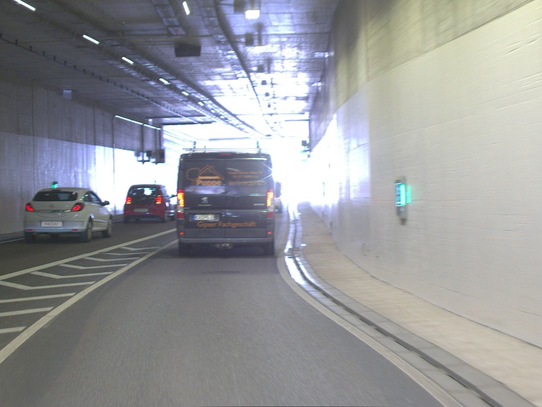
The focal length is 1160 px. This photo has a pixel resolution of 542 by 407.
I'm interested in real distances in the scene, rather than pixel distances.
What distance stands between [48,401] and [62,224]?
2126 cm

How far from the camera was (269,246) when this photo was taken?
23663 mm

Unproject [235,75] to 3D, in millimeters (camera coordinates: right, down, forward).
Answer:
(-1184, -4263, 38918)

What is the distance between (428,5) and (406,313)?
381 centimetres

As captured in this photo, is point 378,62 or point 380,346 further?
point 378,62

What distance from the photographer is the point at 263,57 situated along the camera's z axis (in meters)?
33.5

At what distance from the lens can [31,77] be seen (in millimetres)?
36852

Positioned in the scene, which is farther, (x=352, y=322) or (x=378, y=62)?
(x=378, y=62)

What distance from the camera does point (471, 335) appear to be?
11.3 meters

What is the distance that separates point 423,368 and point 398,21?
755 cm

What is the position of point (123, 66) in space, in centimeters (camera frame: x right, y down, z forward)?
(-447, -411, 3521)

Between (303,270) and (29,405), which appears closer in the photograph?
(29,405)

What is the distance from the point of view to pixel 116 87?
4225cm

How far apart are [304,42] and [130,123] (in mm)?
25725

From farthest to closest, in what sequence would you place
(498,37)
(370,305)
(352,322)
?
(370,305)
(352,322)
(498,37)

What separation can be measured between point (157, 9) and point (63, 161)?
18064 millimetres

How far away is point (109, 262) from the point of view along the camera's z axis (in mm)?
22616

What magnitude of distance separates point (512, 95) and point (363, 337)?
2732mm

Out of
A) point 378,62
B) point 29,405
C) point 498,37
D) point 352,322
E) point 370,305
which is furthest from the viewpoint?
point 378,62

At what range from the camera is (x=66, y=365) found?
387 inches

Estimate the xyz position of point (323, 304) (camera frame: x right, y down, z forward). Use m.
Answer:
(0.66, 1.27, 14.68)

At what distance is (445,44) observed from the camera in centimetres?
1348

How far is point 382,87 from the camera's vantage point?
58.2ft
